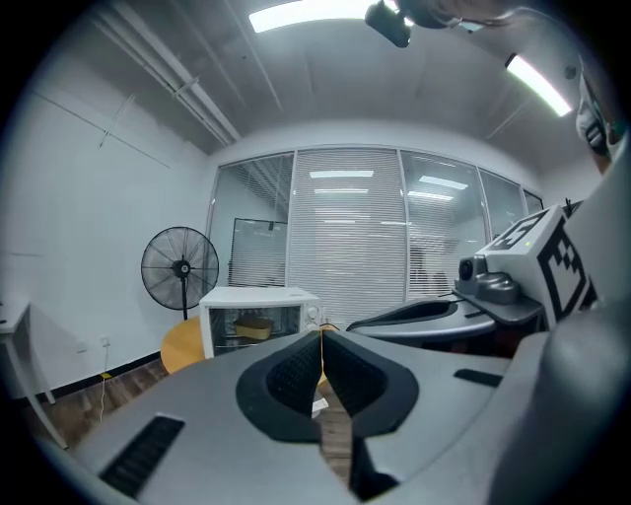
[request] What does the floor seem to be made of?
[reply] It seems to be made of wood or wood-look planks.
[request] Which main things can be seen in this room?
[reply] Fan, white microwave-like box, glass partition with blinds, ceiling lights, gripper jaws, black-and-white marker.
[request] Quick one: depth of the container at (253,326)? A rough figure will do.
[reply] About 0.5 metres.
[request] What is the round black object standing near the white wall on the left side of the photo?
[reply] It is a pedestal fan.
